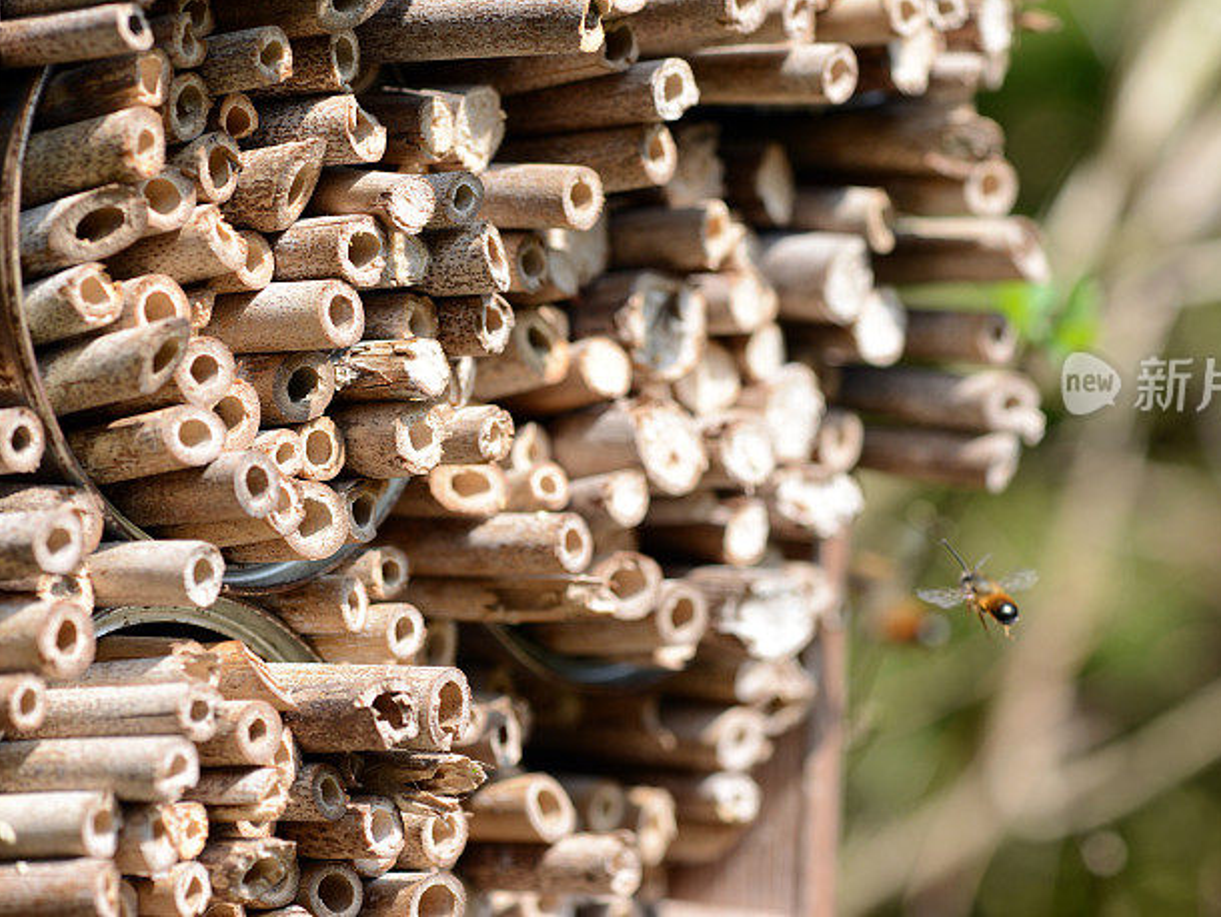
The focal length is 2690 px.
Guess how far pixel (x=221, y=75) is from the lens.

38.3 centimeters, roughly.

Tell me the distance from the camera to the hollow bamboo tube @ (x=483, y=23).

It's 39.3 centimeters away.

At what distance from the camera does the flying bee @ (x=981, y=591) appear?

Close to 47.7 centimeters.

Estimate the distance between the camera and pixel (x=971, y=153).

Roughly 48.8 centimeters.

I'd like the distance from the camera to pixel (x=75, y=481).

It's about 37.1 centimeters away.

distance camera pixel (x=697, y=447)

It's roughly 44.8 centimeters from the lens.

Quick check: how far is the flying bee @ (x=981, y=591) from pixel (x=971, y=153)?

Close to 7.9 centimeters.

